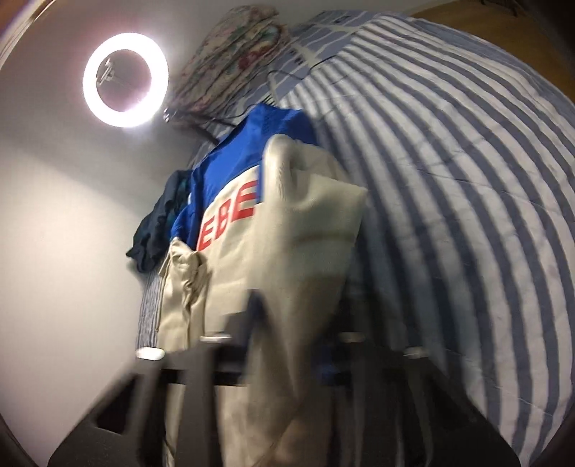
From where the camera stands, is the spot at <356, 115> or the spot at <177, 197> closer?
spot at <356, 115>
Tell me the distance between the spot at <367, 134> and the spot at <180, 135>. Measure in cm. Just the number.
111.9
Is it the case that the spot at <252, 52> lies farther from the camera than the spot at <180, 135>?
no
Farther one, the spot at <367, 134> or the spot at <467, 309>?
spot at <367, 134>
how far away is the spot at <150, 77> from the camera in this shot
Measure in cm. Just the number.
32.9
